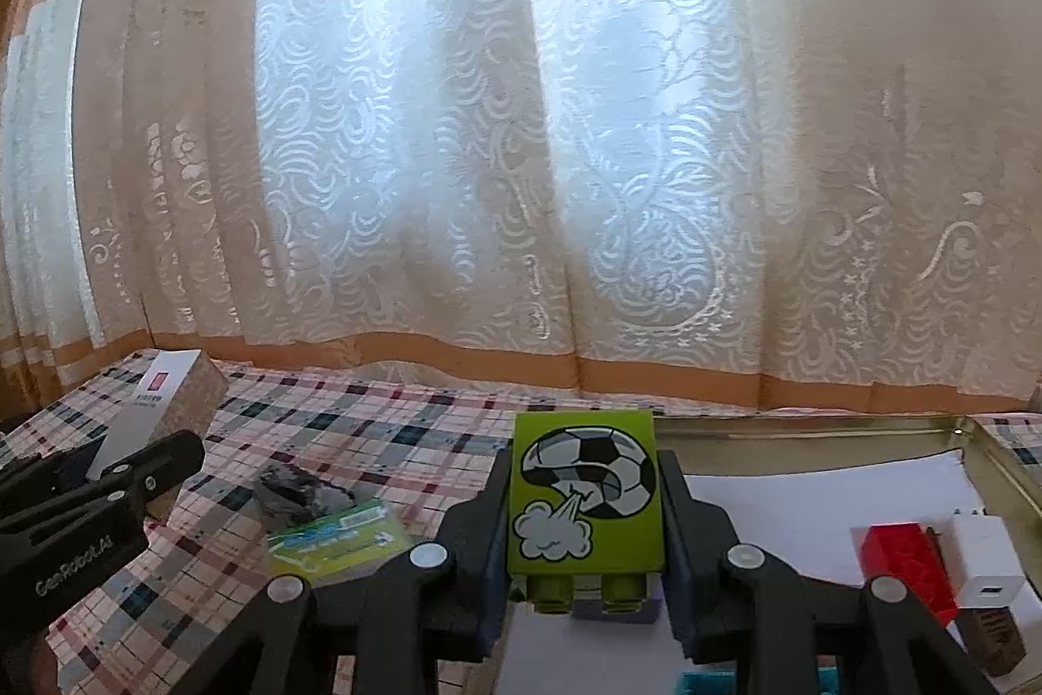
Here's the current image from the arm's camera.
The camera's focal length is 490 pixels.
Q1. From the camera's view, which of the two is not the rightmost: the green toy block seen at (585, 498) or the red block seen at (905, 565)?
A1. The green toy block.

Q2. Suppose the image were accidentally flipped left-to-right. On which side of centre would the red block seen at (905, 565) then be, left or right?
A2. Left.

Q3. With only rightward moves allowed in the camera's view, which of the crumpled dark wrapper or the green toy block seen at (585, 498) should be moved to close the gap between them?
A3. The crumpled dark wrapper.

